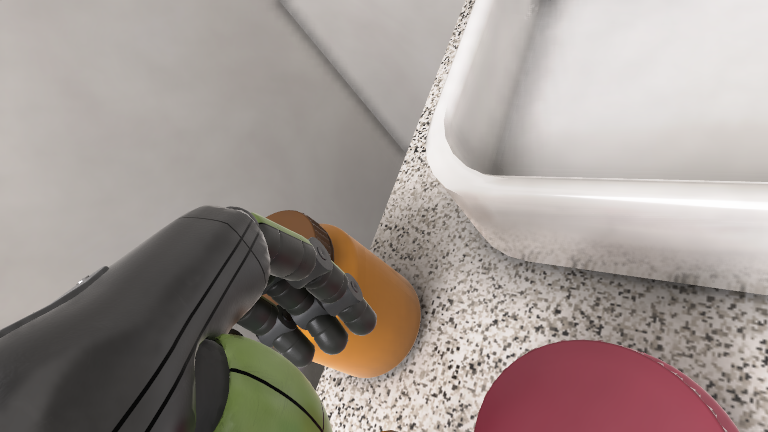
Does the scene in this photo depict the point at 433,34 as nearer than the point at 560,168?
No

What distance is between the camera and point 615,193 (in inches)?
8.45

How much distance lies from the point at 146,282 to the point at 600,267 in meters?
0.271

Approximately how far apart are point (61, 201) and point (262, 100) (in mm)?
413

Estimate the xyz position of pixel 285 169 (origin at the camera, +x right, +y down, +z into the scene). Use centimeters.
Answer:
(-22.0, -10.4, 98.8)

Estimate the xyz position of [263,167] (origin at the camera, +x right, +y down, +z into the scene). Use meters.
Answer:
(-0.256, -0.103, 0.941)

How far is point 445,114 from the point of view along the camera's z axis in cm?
30.1

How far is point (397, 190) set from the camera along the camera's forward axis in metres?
0.430

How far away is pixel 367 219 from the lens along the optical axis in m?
1.232

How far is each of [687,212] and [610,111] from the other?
0.156m

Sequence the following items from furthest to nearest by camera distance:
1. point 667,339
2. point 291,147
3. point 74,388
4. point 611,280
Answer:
point 291,147, point 611,280, point 667,339, point 74,388

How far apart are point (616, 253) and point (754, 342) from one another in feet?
0.269

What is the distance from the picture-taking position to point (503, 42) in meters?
0.357

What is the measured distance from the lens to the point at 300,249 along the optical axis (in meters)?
0.163

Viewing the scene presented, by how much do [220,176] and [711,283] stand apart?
800 millimetres

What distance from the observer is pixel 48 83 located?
634mm

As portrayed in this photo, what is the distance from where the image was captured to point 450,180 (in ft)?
0.898

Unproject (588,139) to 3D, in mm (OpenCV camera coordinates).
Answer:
(152, -57, 329)

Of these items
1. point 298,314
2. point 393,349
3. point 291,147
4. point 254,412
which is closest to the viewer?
point 254,412

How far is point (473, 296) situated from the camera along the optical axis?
33.7cm

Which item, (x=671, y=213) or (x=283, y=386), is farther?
(x=671, y=213)

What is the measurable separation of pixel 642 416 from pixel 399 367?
215 millimetres

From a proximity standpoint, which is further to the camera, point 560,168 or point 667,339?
point 560,168
